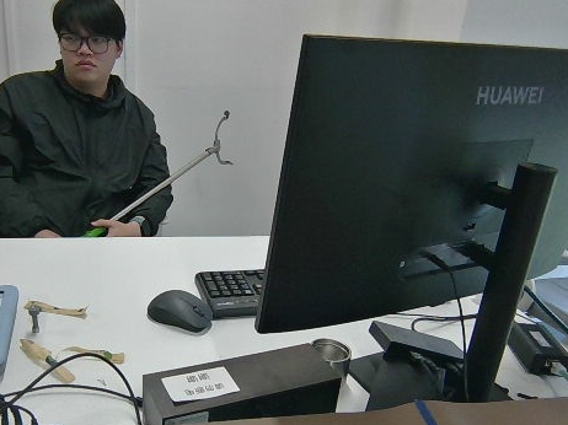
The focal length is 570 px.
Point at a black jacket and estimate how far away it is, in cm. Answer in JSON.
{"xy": [60, 156], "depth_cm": 156.3}
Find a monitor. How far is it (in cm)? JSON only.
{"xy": [412, 133], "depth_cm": 57.5}
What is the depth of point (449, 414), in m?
0.579
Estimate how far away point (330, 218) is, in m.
0.585
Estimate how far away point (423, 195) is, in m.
0.624
